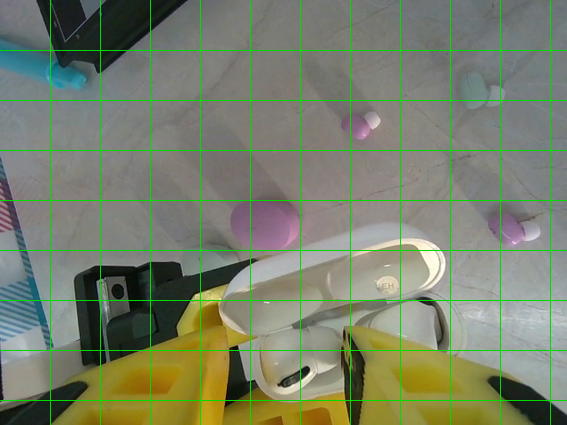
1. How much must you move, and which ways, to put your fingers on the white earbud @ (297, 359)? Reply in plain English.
0.4 centimeters to the right, 0.8 centimeters down and 0.2 centimeters forward from the fingertips.
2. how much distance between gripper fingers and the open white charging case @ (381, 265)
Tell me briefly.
Estimated at 3.3 centimeters.
